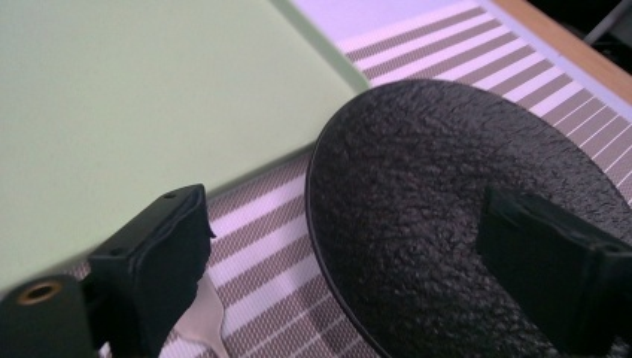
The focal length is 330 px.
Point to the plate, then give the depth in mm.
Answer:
(461, 202), 206 mm

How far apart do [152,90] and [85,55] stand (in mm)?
56

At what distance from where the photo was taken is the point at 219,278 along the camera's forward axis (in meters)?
0.17

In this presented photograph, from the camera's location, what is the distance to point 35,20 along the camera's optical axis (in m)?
0.23

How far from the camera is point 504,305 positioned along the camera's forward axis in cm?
17.4

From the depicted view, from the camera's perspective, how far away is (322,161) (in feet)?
0.62

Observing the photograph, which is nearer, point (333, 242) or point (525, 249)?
point (525, 249)

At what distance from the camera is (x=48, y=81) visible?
8.21 inches

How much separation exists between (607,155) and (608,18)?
1.52m

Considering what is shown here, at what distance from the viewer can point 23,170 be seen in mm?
177

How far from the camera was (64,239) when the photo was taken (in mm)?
163

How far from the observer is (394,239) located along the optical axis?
0.18 m

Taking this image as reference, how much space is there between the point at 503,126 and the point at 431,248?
0.386ft

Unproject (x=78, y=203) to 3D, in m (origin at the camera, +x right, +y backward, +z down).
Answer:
(-0.128, -0.173, 0.013)

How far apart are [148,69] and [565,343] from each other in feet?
0.85

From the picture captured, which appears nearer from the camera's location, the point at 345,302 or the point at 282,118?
the point at 345,302

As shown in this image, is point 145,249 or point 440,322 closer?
point 145,249

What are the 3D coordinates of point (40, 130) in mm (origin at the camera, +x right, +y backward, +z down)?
(-163, -190, -29)
